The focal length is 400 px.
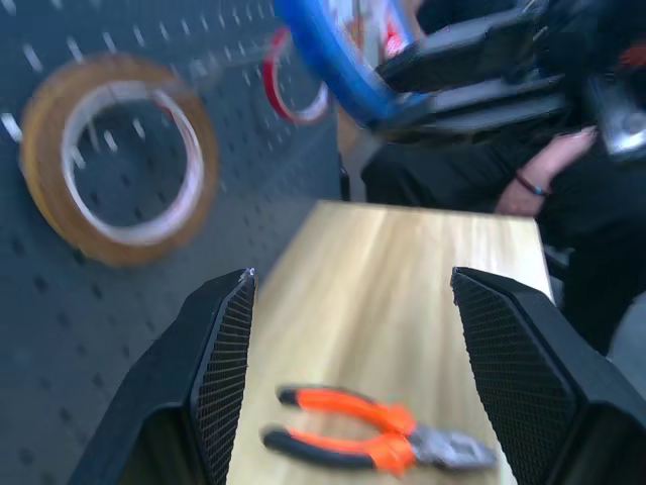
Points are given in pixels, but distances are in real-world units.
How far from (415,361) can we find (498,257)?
0.568ft

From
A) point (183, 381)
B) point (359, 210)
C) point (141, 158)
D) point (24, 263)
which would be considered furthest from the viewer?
point (359, 210)

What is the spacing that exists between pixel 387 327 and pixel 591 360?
30.6cm

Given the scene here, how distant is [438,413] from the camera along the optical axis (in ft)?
0.950

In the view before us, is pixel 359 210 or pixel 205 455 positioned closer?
pixel 205 455

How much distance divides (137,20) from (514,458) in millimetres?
272

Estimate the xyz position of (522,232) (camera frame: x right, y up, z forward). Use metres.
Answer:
(0.232, 0.012, 0.461)

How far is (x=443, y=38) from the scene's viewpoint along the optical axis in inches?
6.82

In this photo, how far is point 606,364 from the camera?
0.063 meters

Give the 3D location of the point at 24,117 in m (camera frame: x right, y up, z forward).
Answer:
(-0.132, 0.056, 0.174)

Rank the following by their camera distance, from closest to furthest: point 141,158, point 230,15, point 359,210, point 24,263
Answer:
point 24,263 → point 141,158 → point 230,15 → point 359,210

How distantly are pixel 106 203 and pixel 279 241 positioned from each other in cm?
27.8

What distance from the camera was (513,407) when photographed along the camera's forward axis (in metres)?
0.074

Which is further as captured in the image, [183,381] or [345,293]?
[345,293]

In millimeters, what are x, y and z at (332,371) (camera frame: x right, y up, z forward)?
(8, -106, 329)

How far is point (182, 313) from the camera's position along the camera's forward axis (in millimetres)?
77

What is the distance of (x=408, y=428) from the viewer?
0.890 feet

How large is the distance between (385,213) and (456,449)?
1.040ft

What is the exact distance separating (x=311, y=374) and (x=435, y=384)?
0.326 ft

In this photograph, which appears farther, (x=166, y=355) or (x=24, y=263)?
(x=24, y=263)

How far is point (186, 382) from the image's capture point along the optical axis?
2.42 inches

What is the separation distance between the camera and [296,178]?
0.521 meters

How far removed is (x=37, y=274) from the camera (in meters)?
0.193
